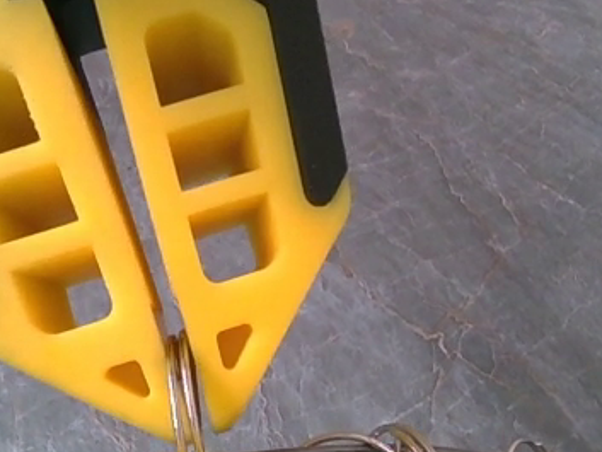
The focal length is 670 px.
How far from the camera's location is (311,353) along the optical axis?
0.33 meters

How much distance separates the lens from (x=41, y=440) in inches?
11.94

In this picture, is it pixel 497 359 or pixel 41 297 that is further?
pixel 497 359

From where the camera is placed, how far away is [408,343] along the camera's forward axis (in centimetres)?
33.3

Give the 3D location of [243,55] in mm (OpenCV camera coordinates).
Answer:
(-8, -22, 85)

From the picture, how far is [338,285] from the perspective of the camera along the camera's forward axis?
35.7 cm

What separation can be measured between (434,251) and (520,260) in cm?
4.3

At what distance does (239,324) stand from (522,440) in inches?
9.49

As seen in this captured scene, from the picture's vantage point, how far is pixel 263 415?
1.016 ft

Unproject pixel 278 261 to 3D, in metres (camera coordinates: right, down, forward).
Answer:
(-0.003, 0.005, 0.091)

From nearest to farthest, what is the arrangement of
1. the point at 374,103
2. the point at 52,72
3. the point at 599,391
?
the point at 52,72 < the point at 599,391 < the point at 374,103

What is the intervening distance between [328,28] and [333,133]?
17.71 inches

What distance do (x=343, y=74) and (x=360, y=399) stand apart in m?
0.25

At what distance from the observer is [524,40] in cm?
49.0

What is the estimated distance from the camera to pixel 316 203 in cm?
9.1

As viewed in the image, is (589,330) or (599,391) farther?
(589,330)

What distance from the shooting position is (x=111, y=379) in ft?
0.29

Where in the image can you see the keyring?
[183, 393]
